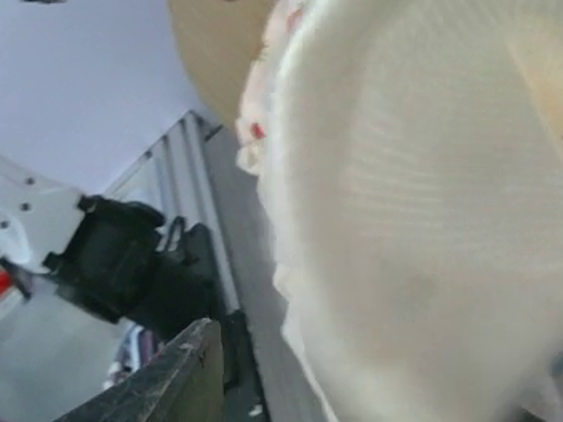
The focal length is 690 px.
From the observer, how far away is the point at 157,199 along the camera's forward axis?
2.543 ft

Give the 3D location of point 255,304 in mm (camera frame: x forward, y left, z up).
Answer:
(560, 21, -76)

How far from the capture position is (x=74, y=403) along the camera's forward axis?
666 millimetres

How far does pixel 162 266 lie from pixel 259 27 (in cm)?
22.6

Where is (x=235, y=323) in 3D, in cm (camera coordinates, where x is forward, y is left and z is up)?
(56.2, 3.6, -9.2)

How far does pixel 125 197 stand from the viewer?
2.737ft

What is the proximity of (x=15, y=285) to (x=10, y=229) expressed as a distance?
1.514ft

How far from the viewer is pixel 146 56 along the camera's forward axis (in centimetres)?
79.1

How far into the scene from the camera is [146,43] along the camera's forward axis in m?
0.782

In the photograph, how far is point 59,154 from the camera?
84.3 cm

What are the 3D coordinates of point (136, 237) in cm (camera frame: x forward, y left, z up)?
(52.6, 10.8, -2.1)

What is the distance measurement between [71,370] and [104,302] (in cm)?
22.5

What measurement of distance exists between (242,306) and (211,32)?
9.57 inches

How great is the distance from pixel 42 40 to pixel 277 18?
1.606 feet

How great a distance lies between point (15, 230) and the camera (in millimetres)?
478

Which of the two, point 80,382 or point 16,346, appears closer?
point 80,382

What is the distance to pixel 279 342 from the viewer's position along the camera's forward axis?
518 millimetres

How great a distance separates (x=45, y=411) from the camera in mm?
697

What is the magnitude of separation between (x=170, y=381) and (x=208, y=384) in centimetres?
2.0
